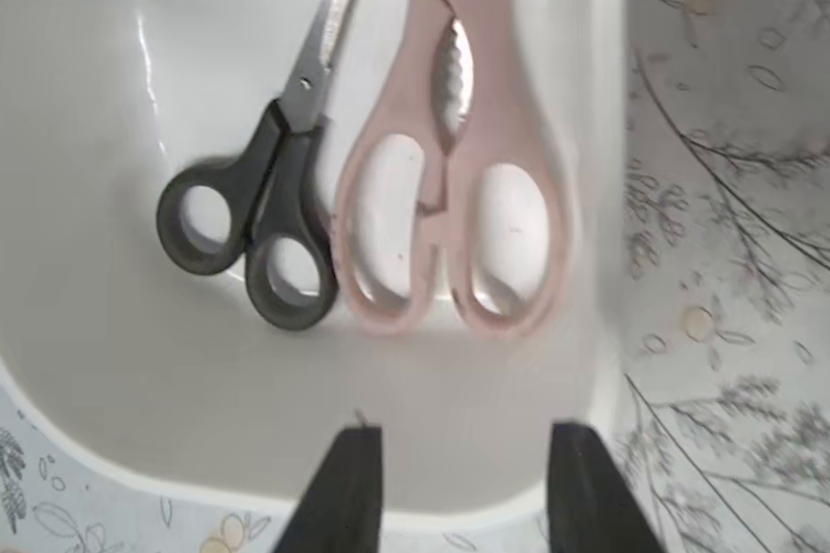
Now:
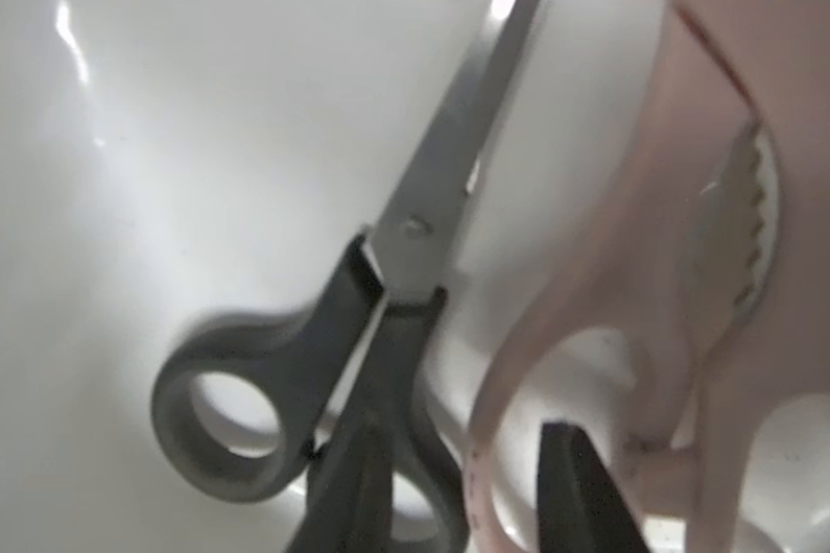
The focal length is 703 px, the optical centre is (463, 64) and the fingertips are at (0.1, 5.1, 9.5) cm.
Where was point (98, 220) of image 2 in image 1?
[137, 98]
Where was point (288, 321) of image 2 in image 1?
[235, 154]
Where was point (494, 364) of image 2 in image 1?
[345, 165]
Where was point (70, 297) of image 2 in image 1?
[117, 144]
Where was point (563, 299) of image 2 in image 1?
[377, 128]
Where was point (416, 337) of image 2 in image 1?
[306, 152]
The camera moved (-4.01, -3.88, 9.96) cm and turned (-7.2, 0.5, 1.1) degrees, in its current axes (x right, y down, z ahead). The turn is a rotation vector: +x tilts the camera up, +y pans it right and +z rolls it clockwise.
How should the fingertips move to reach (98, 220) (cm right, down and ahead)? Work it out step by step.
Same point in image 1: (137, 98)
Lens distortion: small
Corrected for the turn = (137, 98) rotated by (7.2, -0.5, -1.1) degrees = (129, 16)
Shift in y = 16 − 220 = -204 px
Pixels from centre = 16 − 64 = -48 px
Depth = (focal length × move down − pixels from centre × move ahead) / shift = (703 × (-3.88) − (-48) × 9.96) / (-204) = (-2727.64 − (-478.08)) / (-204) = -2249.56 / (-204) = 11.0 cm
Right of the camera = (x − centre x) × depth / focal length = (98 − 463) × 11.0 / 703 = -5.7 cm
Down from the camera = (y − centre y) × depth / focal length = (220 − 64) × 11.0 / 703 = 2.4 cm
From the fingertips = (right, down, depth) − fingertips = (-5.7, 2.4, 11.0) − (0.1, 5.1, 9.5) = (-5.8, -2.7, 1.5) cm
Would the fingertips close on that exact spot? no
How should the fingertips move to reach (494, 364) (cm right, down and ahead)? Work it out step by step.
Same point in image 1: (345, 165)
Lens distortion: small
Corrected for the turn = (345, 165) rotated by (7.2, -0.5, -1.1) degrees = (341, 78)
Shift in y = 78 − 364 = -286 px
Pixels from centre = 78 − 64 = 14 px
Depth = (focal length × move down − pixels from centre × move ahead) / shift = (703 × (-3.88) − 14 × 9.96) / (-286) = (-2727.64 − 139.44) / (-286) = -2867.08 / (-286) = 10.0 cm
Right of the camera ≈ 0.4 cm
Down from the camera ≈ 4.0 cm
From the fingertips = (right, down, depth) − fingertips = (0.4, 4.0, 10.0) − (0.1, 5.1, 9.5) = (0.3, -1.1, 0.5) cm
Would the fingertips close on that exact spot? maybe
